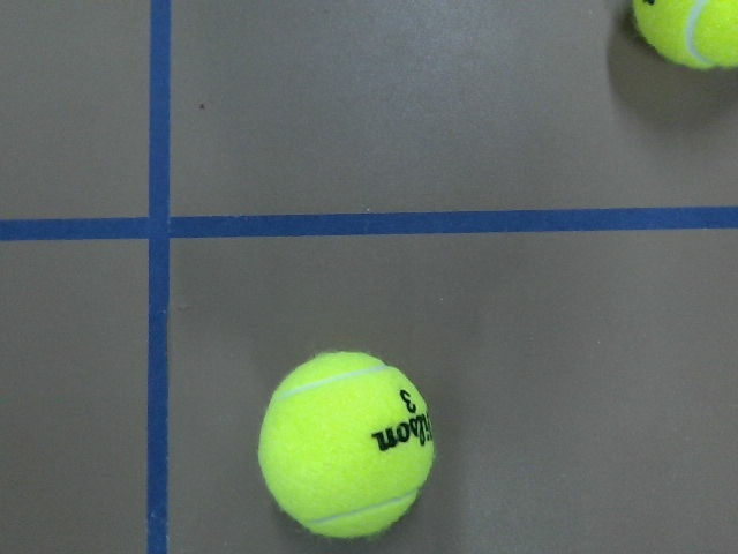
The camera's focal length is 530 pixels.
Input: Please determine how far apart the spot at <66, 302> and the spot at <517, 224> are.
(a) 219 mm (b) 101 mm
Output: a
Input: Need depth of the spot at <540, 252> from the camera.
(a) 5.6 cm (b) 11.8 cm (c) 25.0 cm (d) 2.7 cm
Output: c
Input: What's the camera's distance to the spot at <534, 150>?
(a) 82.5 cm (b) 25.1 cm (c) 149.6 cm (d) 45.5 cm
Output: b
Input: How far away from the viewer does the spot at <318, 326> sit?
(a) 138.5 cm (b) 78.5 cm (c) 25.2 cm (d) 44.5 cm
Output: c
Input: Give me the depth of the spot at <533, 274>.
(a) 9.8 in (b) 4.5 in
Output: a
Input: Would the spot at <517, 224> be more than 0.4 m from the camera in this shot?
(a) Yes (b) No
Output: b
